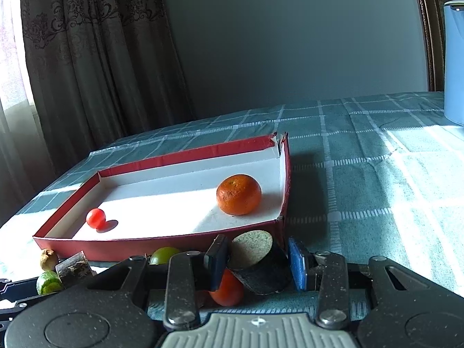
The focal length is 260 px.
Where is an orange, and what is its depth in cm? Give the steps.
Position in the image: (238, 194)
Opposite edges: (217, 199), (260, 189)
Size in pixels = √((260 - 217)² + (199 - 189)²) = 44 px
Physical size ≈ 4.4 cm
Distance from the camera = focal length · physical size / size in pixels = 260 · 4.4 / 44 = 26.0 cm
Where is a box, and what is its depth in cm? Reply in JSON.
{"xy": [157, 202], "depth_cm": 31.9}
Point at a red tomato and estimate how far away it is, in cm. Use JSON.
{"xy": [228, 294], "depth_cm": 15.5}
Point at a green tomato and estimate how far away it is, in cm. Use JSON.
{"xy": [161, 255], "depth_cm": 17.8}
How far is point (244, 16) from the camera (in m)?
1.06
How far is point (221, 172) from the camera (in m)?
0.35
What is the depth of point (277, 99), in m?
1.21
